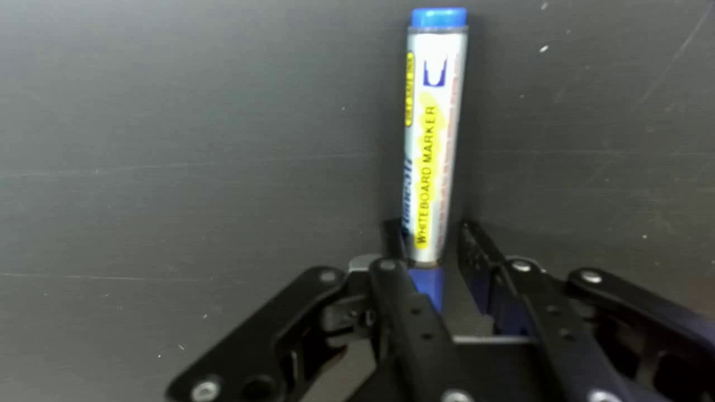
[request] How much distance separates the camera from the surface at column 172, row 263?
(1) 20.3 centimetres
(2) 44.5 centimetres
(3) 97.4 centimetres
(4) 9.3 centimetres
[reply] 1
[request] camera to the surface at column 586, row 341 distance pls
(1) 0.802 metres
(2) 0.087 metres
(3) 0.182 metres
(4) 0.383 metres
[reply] 2
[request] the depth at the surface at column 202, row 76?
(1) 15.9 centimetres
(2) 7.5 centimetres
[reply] 1
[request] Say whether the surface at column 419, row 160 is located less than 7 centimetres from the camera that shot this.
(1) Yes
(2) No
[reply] 2
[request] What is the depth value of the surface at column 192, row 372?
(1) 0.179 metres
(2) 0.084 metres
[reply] 2
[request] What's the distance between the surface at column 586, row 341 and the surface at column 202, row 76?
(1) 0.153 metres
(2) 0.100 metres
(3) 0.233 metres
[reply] 1
